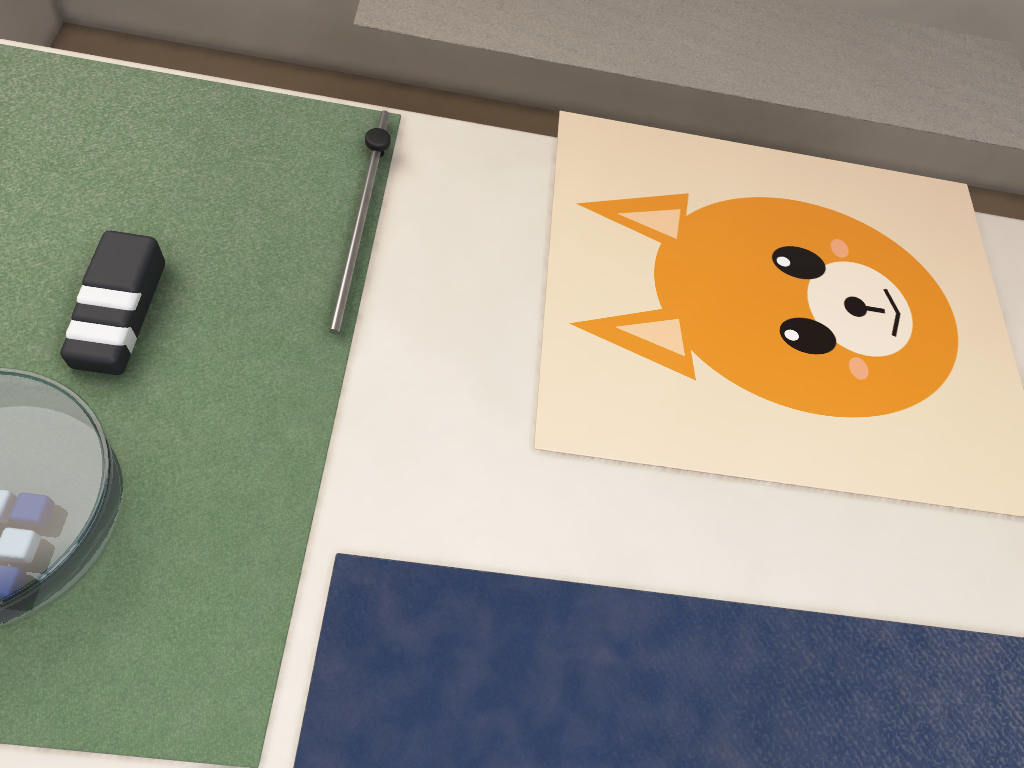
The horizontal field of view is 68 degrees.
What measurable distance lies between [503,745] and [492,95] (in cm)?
186.4

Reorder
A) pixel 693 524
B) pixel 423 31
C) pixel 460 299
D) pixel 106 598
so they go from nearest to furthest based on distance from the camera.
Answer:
pixel 106 598, pixel 693 524, pixel 460 299, pixel 423 31

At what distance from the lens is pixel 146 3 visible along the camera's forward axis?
199.8 cm

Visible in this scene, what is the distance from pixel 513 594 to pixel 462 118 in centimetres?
165.9

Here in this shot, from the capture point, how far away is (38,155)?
3.106 ft

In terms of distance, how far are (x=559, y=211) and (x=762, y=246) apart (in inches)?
11.38

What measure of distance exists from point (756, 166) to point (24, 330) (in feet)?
3.234

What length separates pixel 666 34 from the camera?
4.087 ft

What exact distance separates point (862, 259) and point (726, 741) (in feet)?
2.249

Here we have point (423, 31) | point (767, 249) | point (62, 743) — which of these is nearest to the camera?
point (62, 743)

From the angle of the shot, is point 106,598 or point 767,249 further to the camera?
point 767,249

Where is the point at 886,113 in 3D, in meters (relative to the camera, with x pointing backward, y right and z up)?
(-1.235, 0.610, 0.441)

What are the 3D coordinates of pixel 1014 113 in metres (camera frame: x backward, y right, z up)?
(-1.286, 0.853, 0.459)

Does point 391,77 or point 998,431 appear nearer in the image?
point 998,431

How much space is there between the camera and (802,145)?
222.9 centimetres

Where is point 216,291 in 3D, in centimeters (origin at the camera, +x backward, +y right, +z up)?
(-89.4, -34.9, 10.9)

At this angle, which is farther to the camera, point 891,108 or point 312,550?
point 891,108

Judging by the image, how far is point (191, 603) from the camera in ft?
2.391

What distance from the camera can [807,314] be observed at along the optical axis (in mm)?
1011

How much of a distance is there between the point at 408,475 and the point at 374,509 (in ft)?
0.171

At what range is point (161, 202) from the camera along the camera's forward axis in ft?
3.088

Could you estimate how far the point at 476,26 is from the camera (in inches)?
46.63

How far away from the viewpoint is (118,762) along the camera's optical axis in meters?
0.663
